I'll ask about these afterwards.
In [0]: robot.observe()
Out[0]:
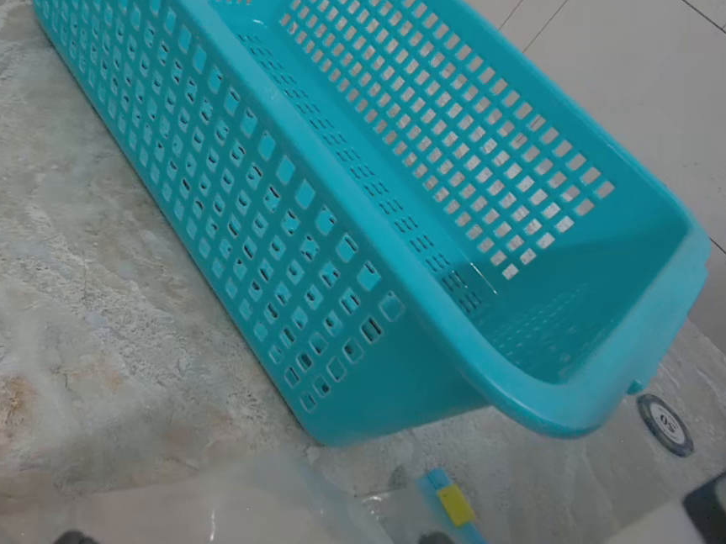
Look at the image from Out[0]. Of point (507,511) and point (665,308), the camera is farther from point (507,511).
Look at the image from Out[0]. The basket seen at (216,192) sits 8.0 inches from the camera.
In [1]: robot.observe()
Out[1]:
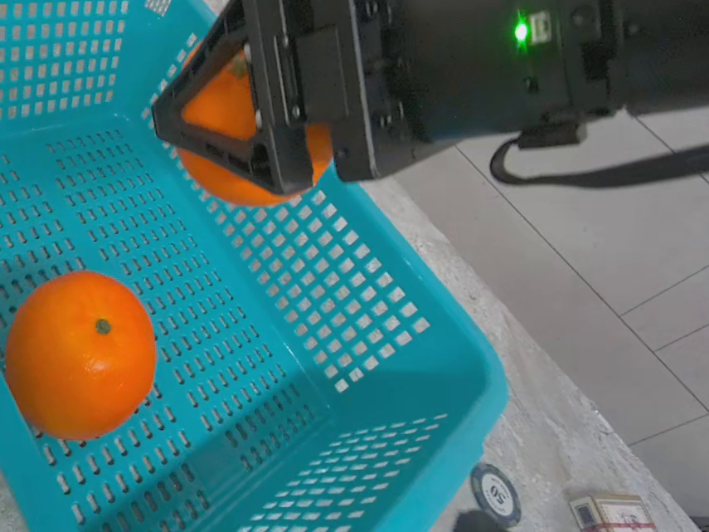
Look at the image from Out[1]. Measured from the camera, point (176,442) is 12.2 inches away.
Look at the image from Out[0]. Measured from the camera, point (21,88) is 9.6 inches away.
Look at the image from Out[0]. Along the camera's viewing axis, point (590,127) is 13.3 inches out.
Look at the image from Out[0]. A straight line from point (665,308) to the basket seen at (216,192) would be 6.5 inches long.
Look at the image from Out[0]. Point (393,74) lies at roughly 15.2 inches from the camera.
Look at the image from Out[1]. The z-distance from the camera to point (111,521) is 10.5 inches.
